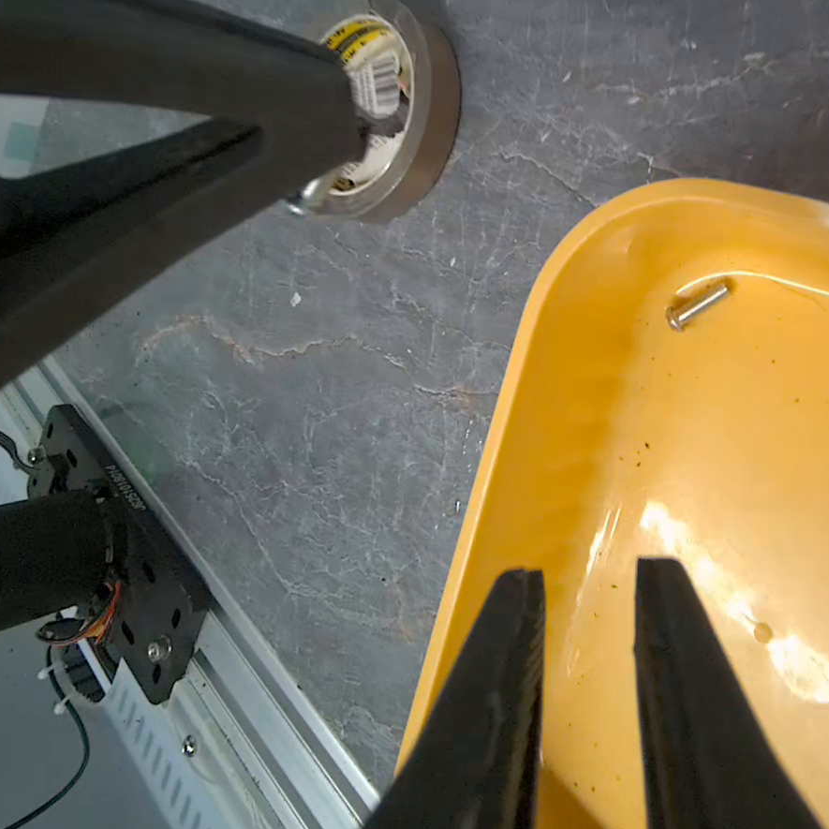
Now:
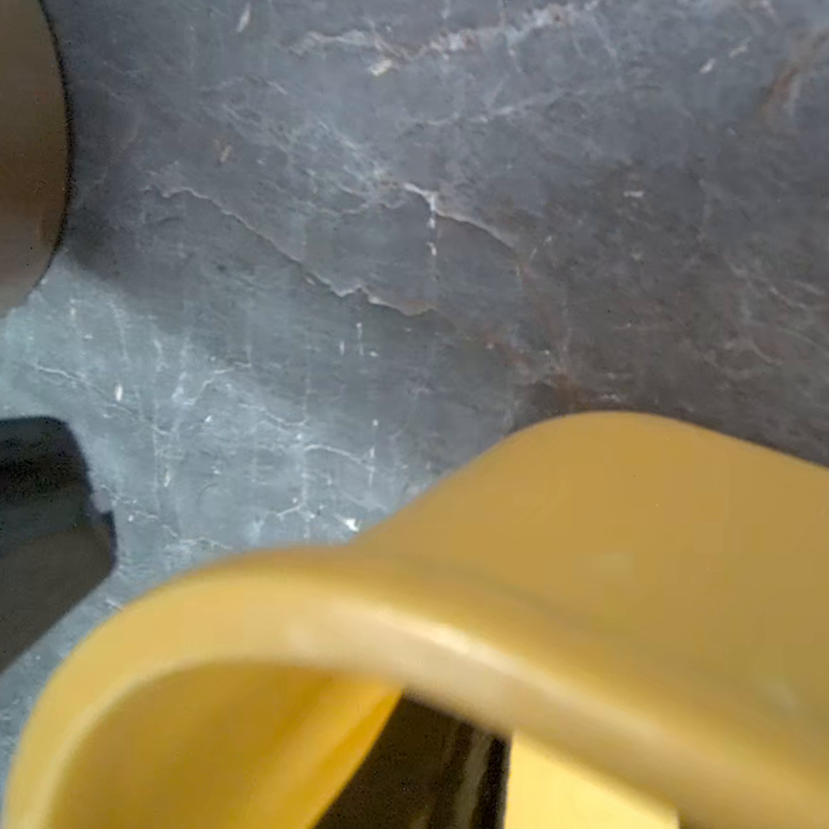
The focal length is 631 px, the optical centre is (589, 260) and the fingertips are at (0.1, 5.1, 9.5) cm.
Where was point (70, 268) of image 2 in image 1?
[438, 195]
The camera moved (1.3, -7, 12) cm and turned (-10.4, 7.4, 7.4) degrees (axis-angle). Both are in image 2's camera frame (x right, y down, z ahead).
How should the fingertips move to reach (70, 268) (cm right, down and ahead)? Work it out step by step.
Same point in image 1: (438, 195)
Lens distortion: small
Without the rotation = (438, 195) rotated by (10.4, -7.4, -7.4) degrees = (326, 98)
Disparity in x = 326 - 70 = 256 px
Pixels from centre = 326 - 589 = -263 px
Depth = (focal length × move right - pixels from centre × move ahead) / disparity = (631 × 1.3 - (-263) × 12) / 256 = (820.3 - (-3156)) / 256 = 3976.3 / 256 = 15.5 cm
Right of the camera = (x - centre x) × depth / focal length = (70 - 589) × 15.5 / 631 = -12.7 cm
Down from the camera = (y - centre y) × depth / focal length = (268 - 260) × 15.5 / 631 = 0.2 cm
From the fingertips = (right, down, depth) - fingertips = (-12.7, 0.2, 15.5) - (0.1, 5.1, 9.5) = (-12.8, -4.9, 6.0) cm
Between the fingers? no
